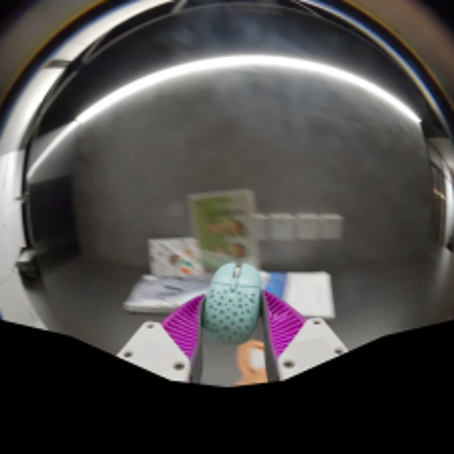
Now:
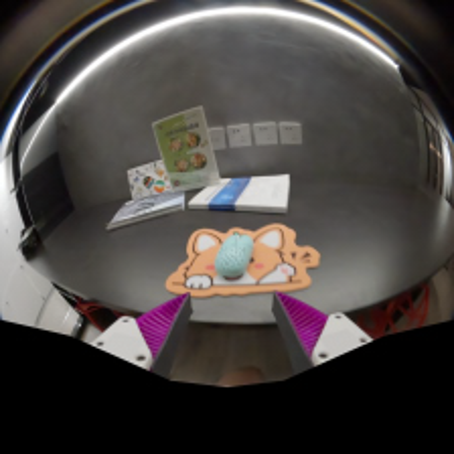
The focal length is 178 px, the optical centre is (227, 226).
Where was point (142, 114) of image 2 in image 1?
[177, 179]
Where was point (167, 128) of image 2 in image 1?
[206, 207]
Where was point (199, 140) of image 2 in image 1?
[241, 229]
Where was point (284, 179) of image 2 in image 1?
[325, 280]
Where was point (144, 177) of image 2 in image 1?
[171, 254]
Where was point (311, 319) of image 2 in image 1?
on the gripper
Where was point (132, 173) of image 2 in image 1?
[156, 245]
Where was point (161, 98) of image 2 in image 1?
[201, 165]
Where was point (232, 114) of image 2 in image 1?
[277, 202]
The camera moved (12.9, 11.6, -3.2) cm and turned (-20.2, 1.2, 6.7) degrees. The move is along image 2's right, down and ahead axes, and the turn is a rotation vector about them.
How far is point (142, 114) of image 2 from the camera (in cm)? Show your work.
Same point in image 1: (177, 179)
Lens distortion: too large to triangulate
Estimated depth ≈ 60.3 cm
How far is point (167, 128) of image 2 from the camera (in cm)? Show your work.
Same point in image 1: (206, 207)
Lens distortion: too large to triangulate
Estimated depth ≈ 56.7 cm
